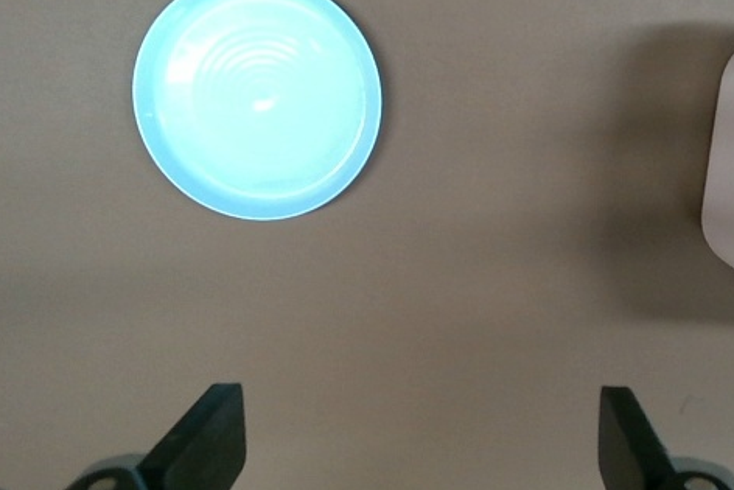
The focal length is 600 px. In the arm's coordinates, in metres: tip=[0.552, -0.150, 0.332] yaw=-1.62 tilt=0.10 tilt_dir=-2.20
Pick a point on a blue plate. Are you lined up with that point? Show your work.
Blue plate: at (258, 87)
Spot straight below the gripper: (411, 209)
Offset right in the image ≈ -0.115 m
Offset up in the image ≈ 0.100 m
Image right, in the arm's axes = (cos(yaw), sin(yaw)) = (cos(-1.62), sin(-1.62)) = (-0.049, -0.999)
Image up, in the arm's axes = (-sin(yaw), cos(yaw)) = (0.999, -0.049)
Move = offset right · image right + offset up · image up = -0.115 · (-0.049, -0.999) + 0.100 · (0.999, -0.049) = (0.106, 0.110) m
New position = tip + move = (0.552, -0.150) + (0.106, 0.110) = (0.658, -0.040) m
Length of the move = √(0.106² + 0.110²) = 0.153 m
Lined up (within 0.02 m)? 0.153 ≥ 0.02, so no
